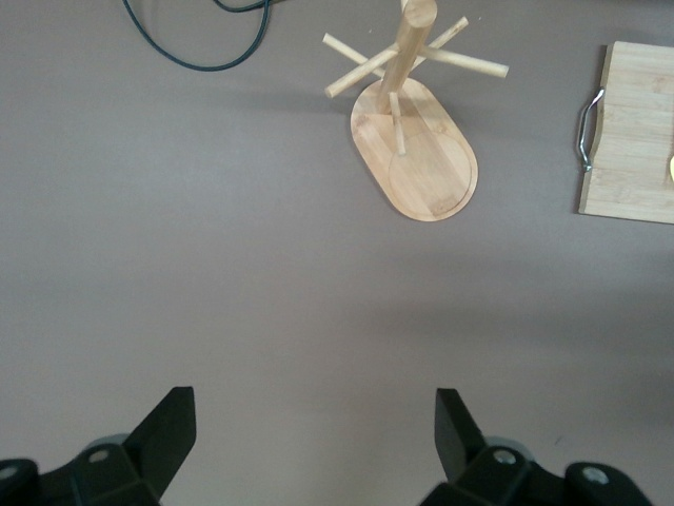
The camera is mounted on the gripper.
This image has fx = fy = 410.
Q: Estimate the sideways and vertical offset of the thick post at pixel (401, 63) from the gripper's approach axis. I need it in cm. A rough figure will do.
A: right 7; up 22
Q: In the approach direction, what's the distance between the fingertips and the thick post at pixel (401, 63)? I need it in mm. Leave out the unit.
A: 235
